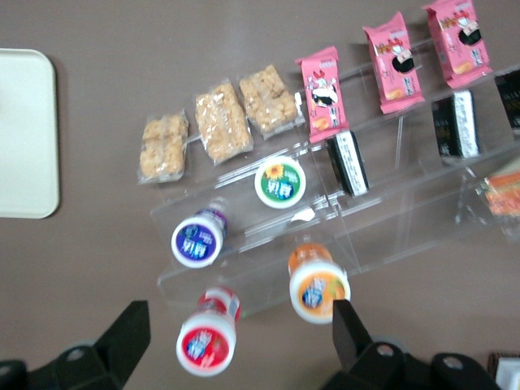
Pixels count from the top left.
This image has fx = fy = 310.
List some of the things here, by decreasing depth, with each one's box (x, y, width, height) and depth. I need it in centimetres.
1. white plastic tray: [0, 49, 59, 170]; 51.3 cm
2. clear plastic display rack: [151, 40, 369, 275]; 50.3 cm
3. pink snack package: [296, 46, 53, 97]; 43.1 cm
4. pink snack package: [363, 12, 61, 102]; 41.5 cm
5. pink snack package: [422, 0, 70, 89]; 41.5 cm
6. black rectangular package: [327, 131, 42, 66]; 35.9 cm
7. black rectangular package: [432, 90, 47, 68]; 35.2 cm
8. white bottle purple label: [176, 208, 51, 53]; 34.4 cm
9. white bottle green label: [261, 163, 40, 40]; 33.5 cm

